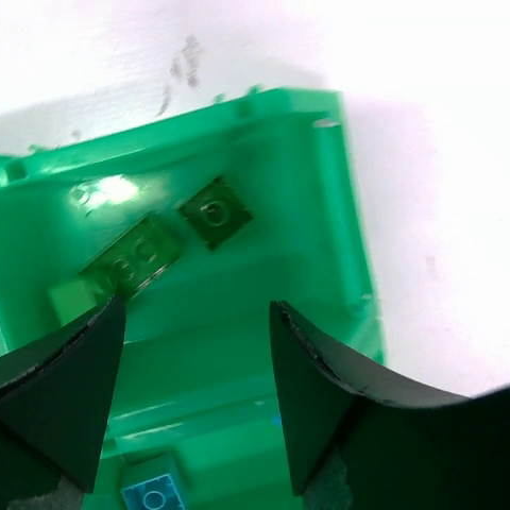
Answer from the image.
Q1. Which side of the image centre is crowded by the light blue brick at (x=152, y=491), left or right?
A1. Left

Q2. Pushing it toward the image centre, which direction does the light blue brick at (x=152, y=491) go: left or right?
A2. Right

